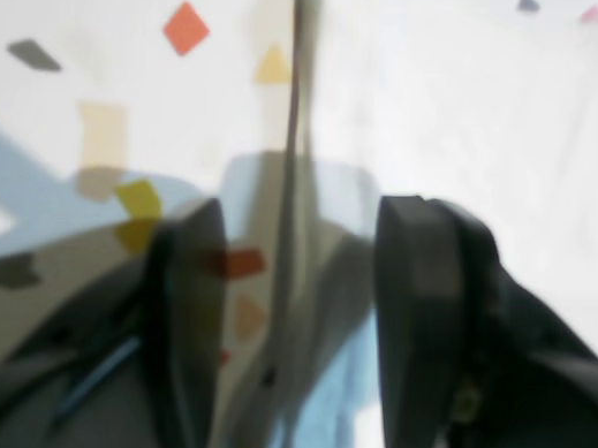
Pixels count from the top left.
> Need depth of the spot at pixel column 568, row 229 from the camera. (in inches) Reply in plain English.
The spot at pixel column 568, row 229 is at a depth of 5.8 in.
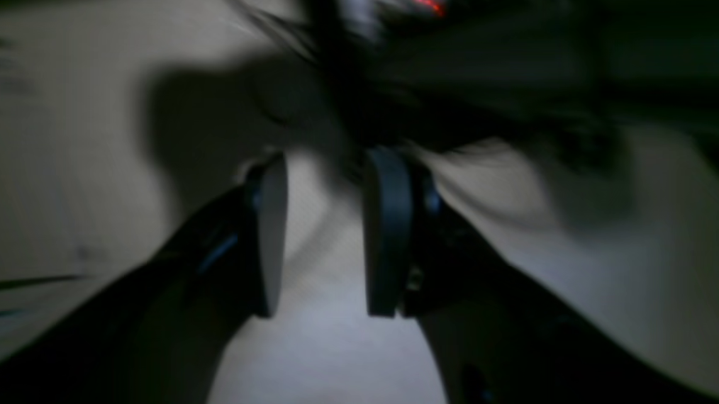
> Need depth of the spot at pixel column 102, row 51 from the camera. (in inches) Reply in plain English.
The spot at pixel column 102, row 51 is at a depth of 6.1 in.
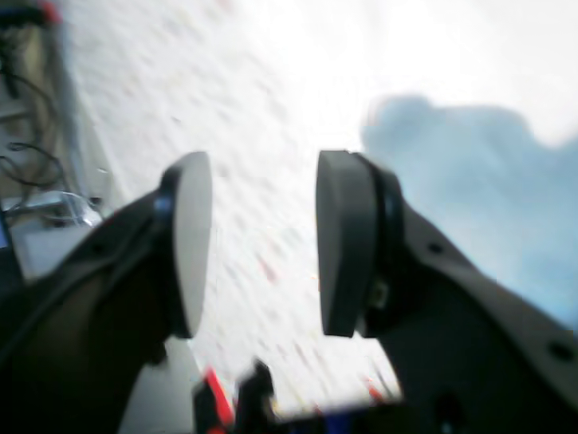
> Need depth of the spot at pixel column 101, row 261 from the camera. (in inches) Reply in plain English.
The spot at pixel column 101, row 261 is at a depth of 3.1 in.
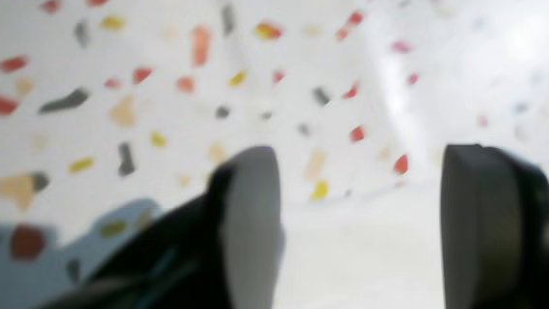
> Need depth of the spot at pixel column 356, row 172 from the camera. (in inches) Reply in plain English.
The spot at pixel column 356, row 172 is at a depth of 9.8 in.
